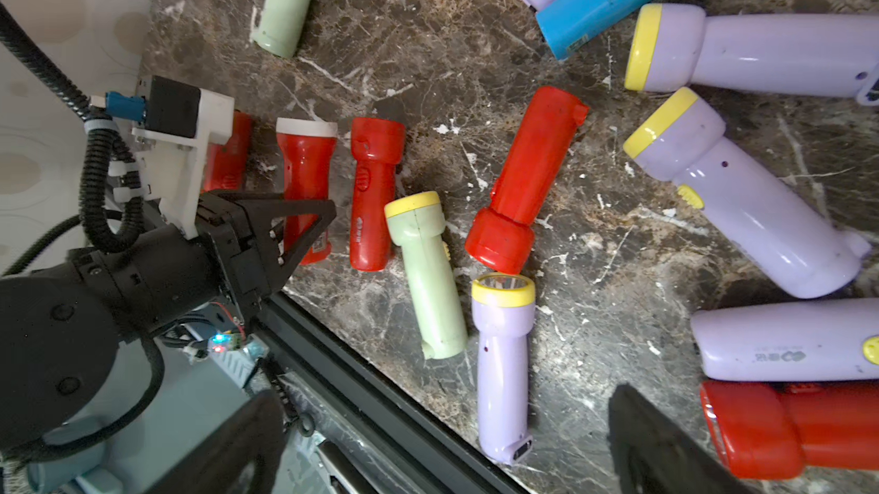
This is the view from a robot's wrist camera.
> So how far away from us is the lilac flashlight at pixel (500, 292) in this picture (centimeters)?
Somewhere near 24 cm.
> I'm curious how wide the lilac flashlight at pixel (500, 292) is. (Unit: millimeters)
That'd be about 35 mm.
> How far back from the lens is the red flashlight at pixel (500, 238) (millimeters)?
Approximately 238 mm.
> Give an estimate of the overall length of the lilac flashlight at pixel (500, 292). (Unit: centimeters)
Somewhere around 13 cm.
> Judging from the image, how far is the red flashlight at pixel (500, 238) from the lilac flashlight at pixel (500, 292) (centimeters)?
I get 3 cm.
